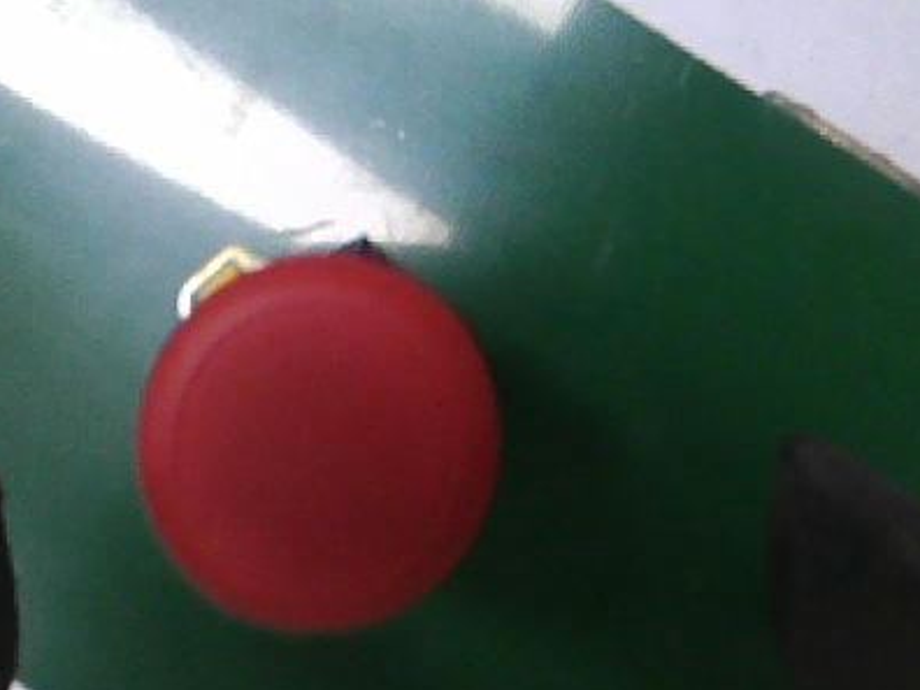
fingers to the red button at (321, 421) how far 1.5 cm
